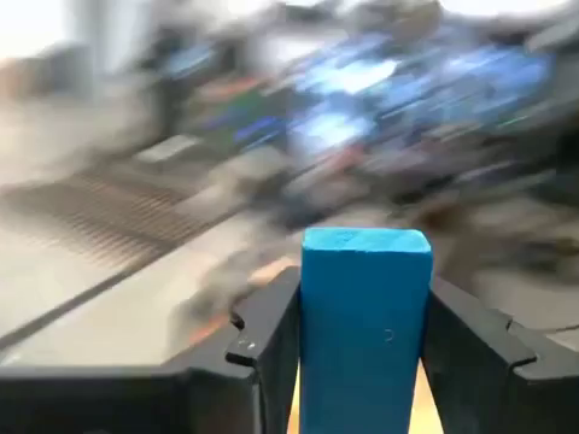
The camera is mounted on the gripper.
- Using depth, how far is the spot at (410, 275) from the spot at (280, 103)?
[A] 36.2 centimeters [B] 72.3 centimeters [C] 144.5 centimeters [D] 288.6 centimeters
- [D] 288.6 centimeters
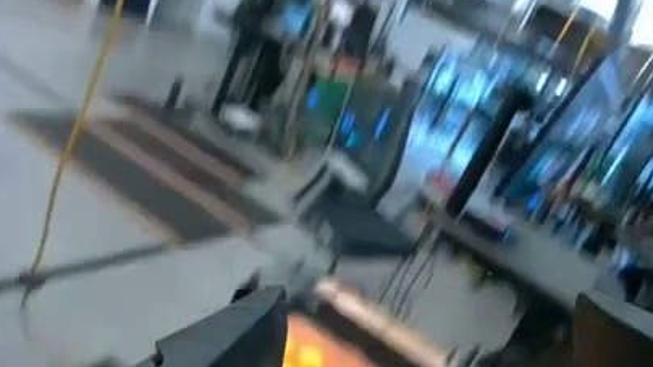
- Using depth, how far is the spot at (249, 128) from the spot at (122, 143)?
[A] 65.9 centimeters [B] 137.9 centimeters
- [B] 137.9 centimeters
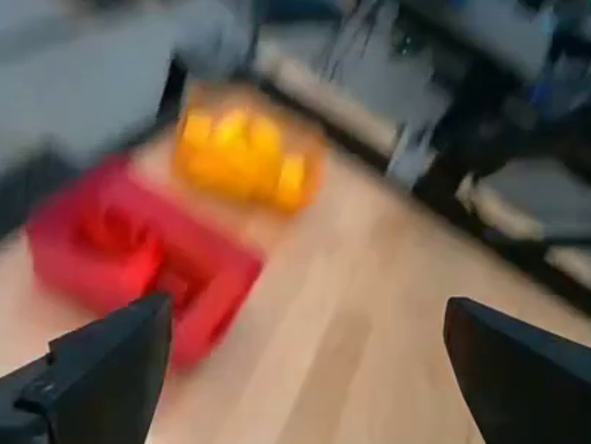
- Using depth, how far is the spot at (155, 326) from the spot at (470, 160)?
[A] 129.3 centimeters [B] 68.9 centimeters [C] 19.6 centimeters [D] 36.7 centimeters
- [B] 68.9 centimeters
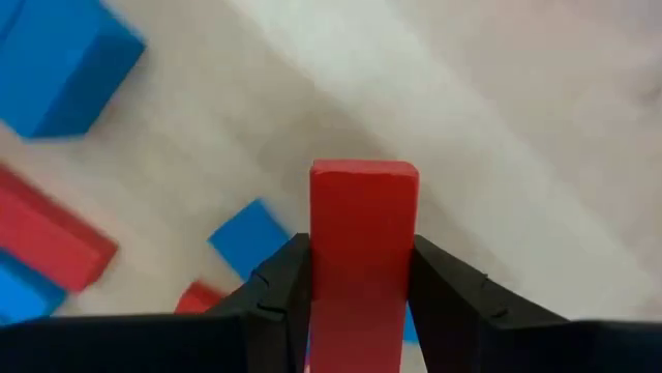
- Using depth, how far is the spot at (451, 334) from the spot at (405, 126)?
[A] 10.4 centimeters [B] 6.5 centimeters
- [A] 10.4 centimeters
